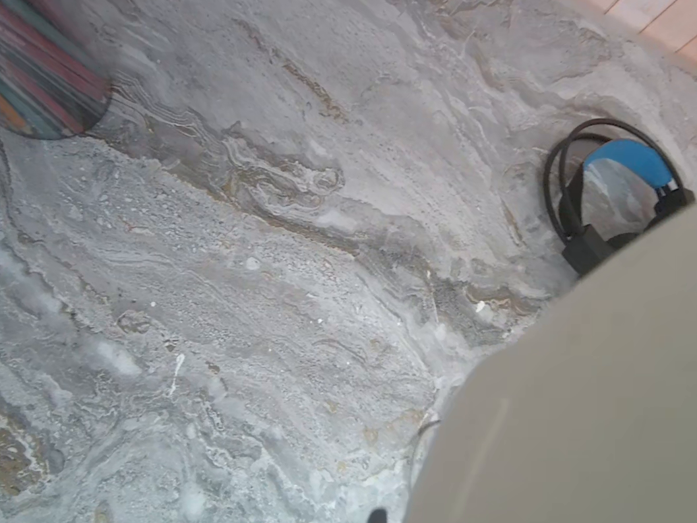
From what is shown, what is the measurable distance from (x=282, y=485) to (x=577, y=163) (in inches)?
17.23

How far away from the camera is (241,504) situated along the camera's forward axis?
34.7 centimetres

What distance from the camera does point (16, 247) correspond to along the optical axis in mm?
345

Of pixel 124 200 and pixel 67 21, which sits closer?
pixel 67 21

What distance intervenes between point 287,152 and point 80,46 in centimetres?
15.2

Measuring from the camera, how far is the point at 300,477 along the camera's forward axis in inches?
14.14

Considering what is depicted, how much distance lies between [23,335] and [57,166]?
11.5 centimetres

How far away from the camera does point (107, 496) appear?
32.9 cm

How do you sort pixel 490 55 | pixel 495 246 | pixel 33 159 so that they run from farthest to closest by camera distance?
pixel 490 55 > pixel 495 246 > pixel 33 159

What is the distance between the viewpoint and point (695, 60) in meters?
0.604

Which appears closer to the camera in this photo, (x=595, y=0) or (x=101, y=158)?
(x=101, y=158)

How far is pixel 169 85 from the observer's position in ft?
1.282

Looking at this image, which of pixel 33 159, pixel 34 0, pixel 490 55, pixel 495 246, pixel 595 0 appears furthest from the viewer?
pixel 595 0

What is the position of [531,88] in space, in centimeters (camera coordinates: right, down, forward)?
(21.2, -18.5, 48.9)

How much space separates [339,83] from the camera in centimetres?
43.0

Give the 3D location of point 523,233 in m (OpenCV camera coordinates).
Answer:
(0.189, -0.028, 0.453)

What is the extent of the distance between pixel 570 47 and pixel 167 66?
1.457 feet

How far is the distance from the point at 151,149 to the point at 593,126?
470mm

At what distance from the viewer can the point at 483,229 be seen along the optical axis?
0.441m

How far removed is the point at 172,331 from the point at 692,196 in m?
0.545

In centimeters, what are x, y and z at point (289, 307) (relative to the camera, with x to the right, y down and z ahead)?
(-4.6, 3.7, 38.1)

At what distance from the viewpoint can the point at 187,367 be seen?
1.166ft

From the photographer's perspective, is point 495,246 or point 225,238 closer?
point 225,238
